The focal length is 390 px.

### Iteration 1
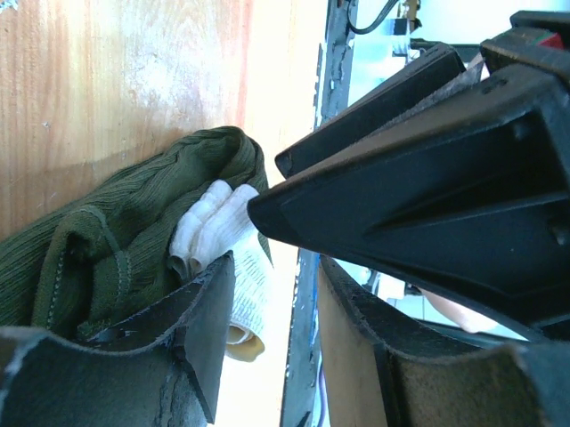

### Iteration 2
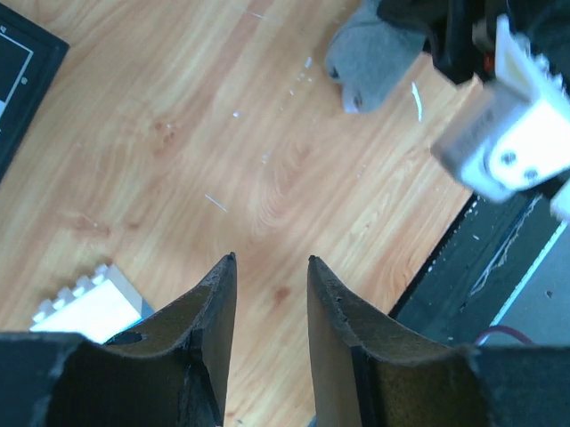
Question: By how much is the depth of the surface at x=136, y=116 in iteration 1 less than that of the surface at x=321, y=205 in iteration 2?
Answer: 22.6 centimetres

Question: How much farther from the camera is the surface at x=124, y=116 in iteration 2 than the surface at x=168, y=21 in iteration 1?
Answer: 15.1 centimetres

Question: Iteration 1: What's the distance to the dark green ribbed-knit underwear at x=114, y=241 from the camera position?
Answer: 10.2 centimetres

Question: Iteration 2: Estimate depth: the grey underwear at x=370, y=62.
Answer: 27.3 centimetres

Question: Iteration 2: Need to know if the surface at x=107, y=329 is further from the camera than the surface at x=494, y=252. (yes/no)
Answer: No

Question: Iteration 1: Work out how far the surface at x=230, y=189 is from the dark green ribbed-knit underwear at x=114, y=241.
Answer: 5.2 centimetres

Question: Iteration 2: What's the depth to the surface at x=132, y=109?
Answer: 27.3 centimetres

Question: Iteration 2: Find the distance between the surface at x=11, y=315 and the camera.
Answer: 28.3 centimetres

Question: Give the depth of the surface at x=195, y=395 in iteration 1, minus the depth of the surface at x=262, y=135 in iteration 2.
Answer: -22.3 centimetres

